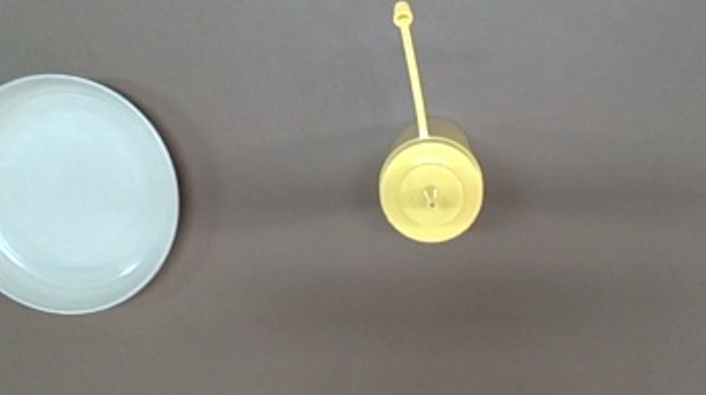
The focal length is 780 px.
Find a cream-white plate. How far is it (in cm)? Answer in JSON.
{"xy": [61, 184], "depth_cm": 65.0}
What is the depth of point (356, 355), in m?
0.658
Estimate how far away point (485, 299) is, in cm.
64.2
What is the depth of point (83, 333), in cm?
67.6
